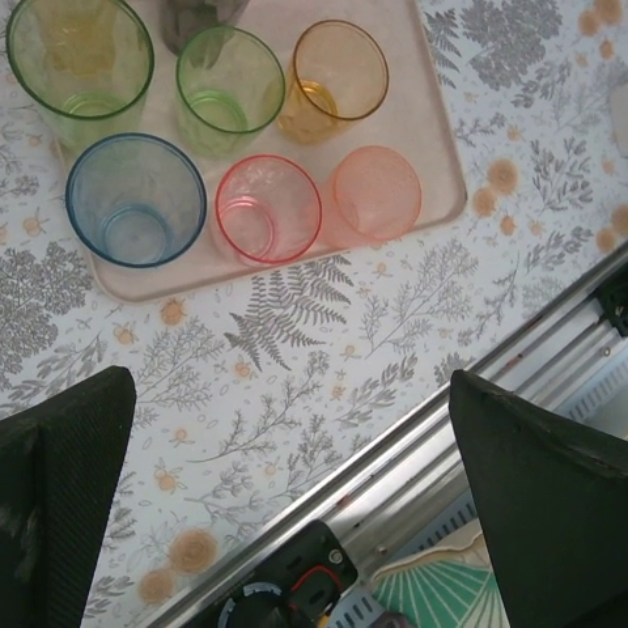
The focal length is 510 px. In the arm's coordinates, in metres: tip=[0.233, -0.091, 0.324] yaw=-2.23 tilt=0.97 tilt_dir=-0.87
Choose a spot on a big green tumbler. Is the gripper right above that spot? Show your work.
Big green tumbler: pixel (80, 55)
Where the gripper would land: (190, 359)
Gap right in the image ≈ -0.090 m
Gap up in the image ≈ 0.220 m
Image right, in the arm's axes = (cos(yaw), sin(yaw)) = (cos(-2.23), sin(-2.23)) = (-0.612, -0.790)
Image up, in the arm's axes = (-sin(yaw), cos(yaw)) = (0.790, -0.612)
Move = gap right × image right + gap up × image up = -0.090 × (-0.612, -0.790) + 0.220 × (0.790, -0.612) = (0.229, -0.064) m
New position = tip + move = (0.233, -0.091) + (0.229, -0.064) = (0.462, -0.155) m
Distance to move = √(0.229² + (-0.064)²) = 0.238 m
Lined up (within 0.02 m)? 0.238 ≥ 0.02, so no
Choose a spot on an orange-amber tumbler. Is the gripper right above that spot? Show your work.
Orange-amber tumbler: pixel (339, 72)
Where the gripper would land: (190, 359)
Gap right in the image ≈ 0.134 m
Gap up in the image ≈ 0.272 m
Image right, in the arm's axes = (cos(yaw), sin(yaw)) = (cos(-2.23), sin(-2.23)) = (-0.612, -0.790)
Image up, in the arm's axes = (-sin(yaw), cos(yaw)) = (0.790, -0.612)
Move = gap right × image right + gap up × image up = 0.134 × (-0.612, -0.790) + 0.272 × (0.790, -0.612) = (0.133, -0.272) m
New position = tip + move = (0.233, -0.091) + (0.133, -0.272) = (0.366, -0.363) m
Distance to move = √(0.133² + (-0.272)²) = 0.303 m
Lined up (within 0.02 m)? 0.303 ≥ 0.02, so no
